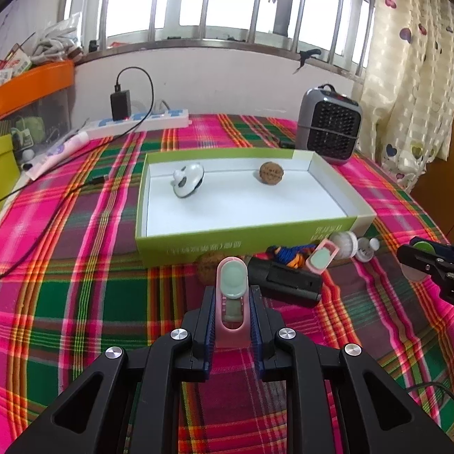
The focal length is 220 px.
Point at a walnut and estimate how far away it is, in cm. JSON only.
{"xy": [272, 172], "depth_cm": 25.6}
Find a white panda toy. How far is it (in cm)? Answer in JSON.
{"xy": [188, 180], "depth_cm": 22.7}
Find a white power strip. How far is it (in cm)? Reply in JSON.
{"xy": [163, 123], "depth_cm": 38.6}
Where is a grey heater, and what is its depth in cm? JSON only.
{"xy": [329, 126], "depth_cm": 29.7}
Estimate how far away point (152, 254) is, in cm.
15.4
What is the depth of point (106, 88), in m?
0.416
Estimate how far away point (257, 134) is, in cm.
41.4
